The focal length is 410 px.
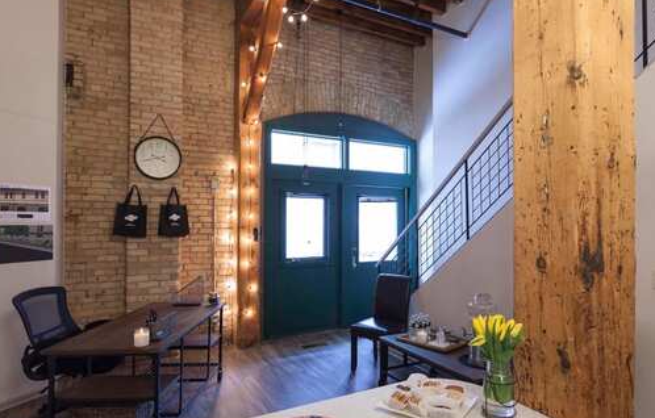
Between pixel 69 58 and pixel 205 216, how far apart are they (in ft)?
7.13

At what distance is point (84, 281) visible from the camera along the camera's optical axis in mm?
4507

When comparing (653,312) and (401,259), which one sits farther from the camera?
(401,259)

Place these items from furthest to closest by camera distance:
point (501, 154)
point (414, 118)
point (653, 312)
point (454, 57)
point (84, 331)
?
point (414, 118) → point (454, 57) → point (501, 154) → point (84, 331) → point (653, 312)

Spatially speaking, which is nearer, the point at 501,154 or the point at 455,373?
the point at 455,373

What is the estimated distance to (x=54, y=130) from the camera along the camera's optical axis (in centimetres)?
402

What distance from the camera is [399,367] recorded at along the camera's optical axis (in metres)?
3.69

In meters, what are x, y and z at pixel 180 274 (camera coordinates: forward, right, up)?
(4.95, -1.73, -0.78)

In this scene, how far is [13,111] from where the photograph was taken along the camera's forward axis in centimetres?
380

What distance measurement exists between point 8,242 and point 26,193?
450mm

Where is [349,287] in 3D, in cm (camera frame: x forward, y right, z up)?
(598, 34, -116)

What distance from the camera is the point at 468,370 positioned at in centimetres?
266

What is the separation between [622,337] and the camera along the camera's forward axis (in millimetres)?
1235

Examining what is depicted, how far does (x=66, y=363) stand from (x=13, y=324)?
0.75 m

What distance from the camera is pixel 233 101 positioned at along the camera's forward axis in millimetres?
5352

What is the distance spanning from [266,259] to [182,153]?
169cm

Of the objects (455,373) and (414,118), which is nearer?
(455,373)

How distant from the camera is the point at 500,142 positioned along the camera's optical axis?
4.56 meters

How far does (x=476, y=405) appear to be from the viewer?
1405 mm

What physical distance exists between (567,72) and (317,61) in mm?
5082

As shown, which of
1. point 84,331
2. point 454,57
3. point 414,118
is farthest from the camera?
point 414,118

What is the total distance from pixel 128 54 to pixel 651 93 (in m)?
4.97

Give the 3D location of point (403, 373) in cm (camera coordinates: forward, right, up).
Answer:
(420, 80, -174)
